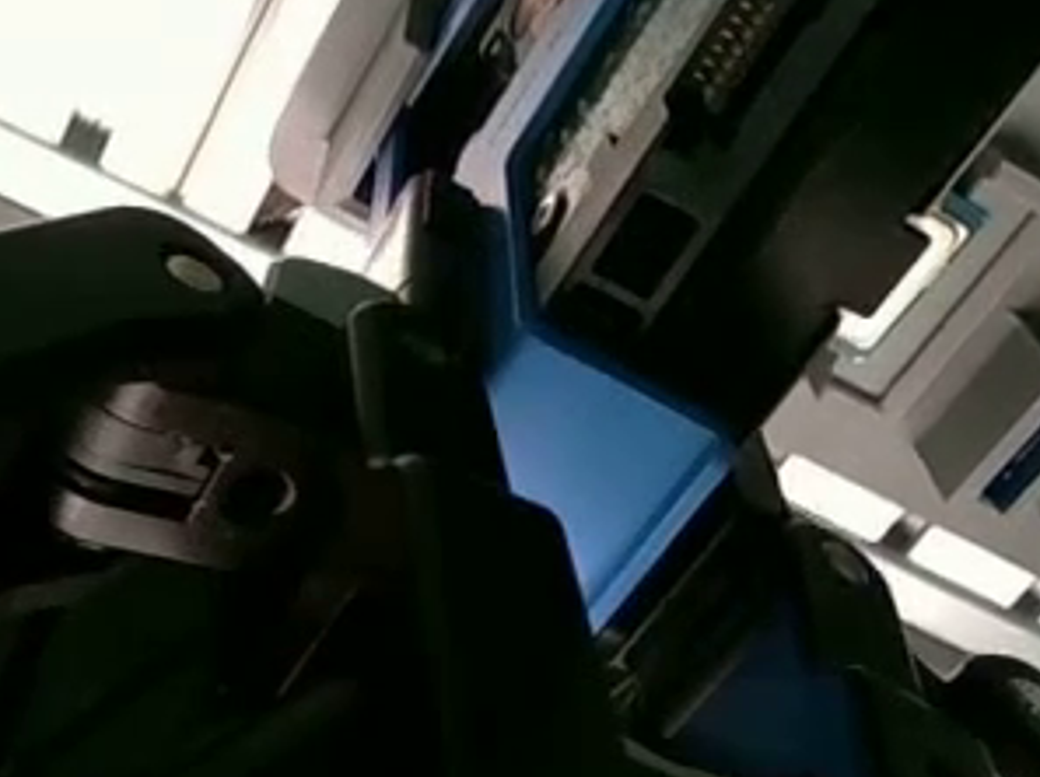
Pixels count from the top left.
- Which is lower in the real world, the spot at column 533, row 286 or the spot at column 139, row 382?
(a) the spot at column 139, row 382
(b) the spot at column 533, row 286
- b
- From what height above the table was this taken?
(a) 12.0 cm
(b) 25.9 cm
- b
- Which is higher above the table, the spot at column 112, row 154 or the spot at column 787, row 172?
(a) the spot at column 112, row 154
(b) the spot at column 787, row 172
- b
